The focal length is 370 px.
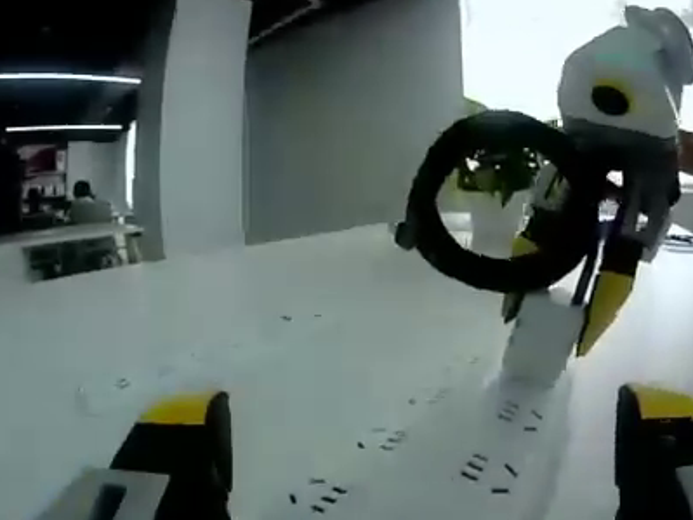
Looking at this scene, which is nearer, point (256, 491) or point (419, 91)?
point (256, 491)

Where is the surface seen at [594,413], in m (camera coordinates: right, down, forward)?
(0.151, 0.103, 0.180)

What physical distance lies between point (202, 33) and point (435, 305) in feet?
9.091

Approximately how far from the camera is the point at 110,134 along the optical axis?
14.544 feet

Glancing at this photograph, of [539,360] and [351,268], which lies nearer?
[539,360]

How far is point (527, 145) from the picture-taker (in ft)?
0.481

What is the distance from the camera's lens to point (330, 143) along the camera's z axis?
2.986 meters

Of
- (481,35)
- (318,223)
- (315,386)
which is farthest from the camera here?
(318,223)

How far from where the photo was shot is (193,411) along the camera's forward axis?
94mm

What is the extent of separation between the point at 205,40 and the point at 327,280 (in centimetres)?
259.3

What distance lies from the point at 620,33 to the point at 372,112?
2.737m

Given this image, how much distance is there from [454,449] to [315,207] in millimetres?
3135

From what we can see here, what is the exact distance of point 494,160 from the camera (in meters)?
0.776

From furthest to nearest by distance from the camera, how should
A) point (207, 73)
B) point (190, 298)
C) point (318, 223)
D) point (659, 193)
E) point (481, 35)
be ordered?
point (318, 223)
point (207, 73)
point (481, 35)
point (190, 298)
point (659, 193)

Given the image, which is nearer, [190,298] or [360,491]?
[360,491]

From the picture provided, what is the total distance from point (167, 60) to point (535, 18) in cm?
253.9

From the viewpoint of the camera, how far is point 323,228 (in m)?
3.200

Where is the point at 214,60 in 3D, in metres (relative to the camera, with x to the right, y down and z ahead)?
(-1.074, -1.458, 2.381)

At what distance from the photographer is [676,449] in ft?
0.167

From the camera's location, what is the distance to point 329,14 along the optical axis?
278.3 centimetres

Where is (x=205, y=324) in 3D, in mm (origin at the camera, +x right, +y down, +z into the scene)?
(-164, 75, 400)

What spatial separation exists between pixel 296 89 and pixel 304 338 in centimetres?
327.1

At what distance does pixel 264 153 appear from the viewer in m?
3.555
